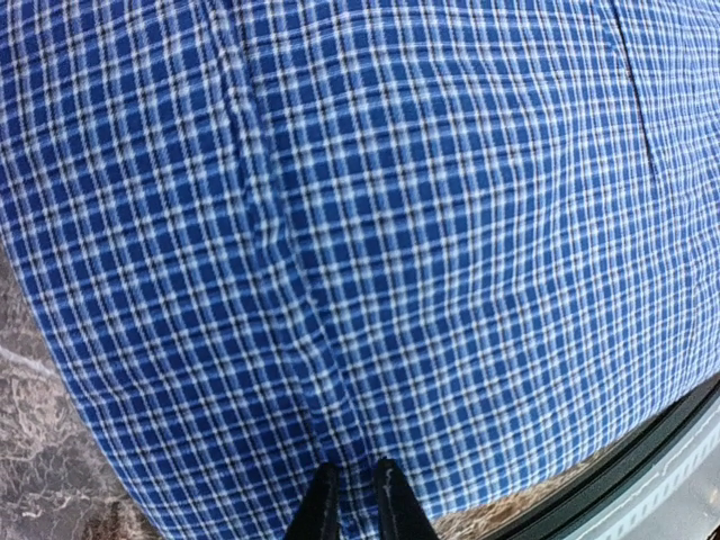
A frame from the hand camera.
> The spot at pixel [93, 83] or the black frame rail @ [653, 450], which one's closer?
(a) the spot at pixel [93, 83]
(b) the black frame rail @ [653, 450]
(a) the spot at pixel [93, 83]
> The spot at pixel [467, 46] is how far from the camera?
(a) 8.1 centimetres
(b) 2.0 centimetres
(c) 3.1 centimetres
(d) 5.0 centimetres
(a) 8.1 centimetres
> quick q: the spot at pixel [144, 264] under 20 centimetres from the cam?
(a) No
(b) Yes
(b) Yes
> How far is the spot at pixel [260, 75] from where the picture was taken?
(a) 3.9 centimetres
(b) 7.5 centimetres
(b) 7.5 centimetres
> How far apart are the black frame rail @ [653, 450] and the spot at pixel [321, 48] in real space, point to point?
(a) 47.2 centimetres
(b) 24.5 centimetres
(b) 24.5 centimetres
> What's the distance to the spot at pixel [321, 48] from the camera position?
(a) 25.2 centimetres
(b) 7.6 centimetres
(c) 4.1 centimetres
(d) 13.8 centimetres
(b) 7.6 centimetres
